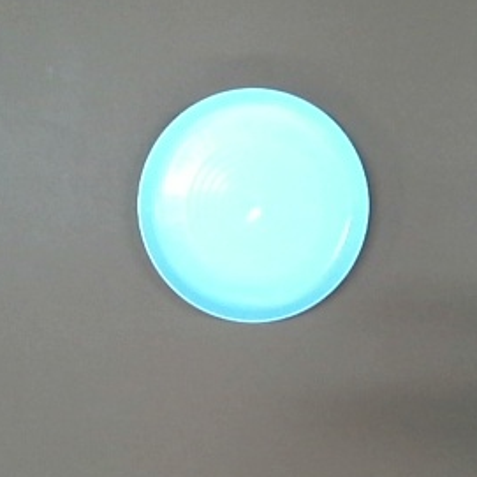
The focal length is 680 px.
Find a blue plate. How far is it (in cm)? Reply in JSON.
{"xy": [254, 192], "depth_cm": 55.9}
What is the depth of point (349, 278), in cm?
57.4
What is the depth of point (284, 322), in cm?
58.0
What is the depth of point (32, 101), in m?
0.560
